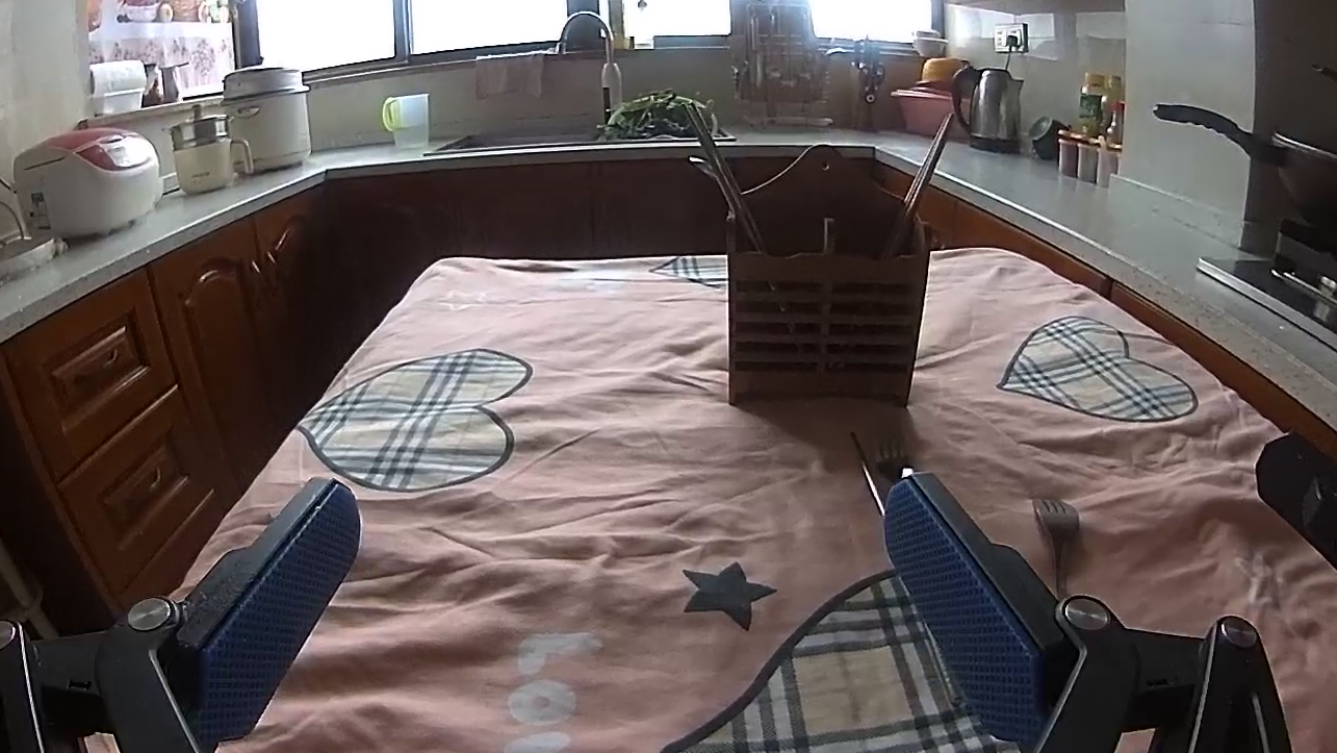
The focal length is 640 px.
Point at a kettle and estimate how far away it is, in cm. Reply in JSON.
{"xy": [984, 92], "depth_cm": 144.5}
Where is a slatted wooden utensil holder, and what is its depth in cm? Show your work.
Pixel: (816, 322)
Endpoints: (827, 395), (828, 146)
Size in pixels = √((828 − 827)² + (395 − 146)²) = 249 px
Actual size ≈ 18.9 cm
Distance = focal length × actual size ÷ size in pixels = 640 × 18.9 ÷ 249 = 48.6 cm
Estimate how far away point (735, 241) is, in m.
0.435
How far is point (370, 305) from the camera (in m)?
1.683
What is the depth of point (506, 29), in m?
2.152
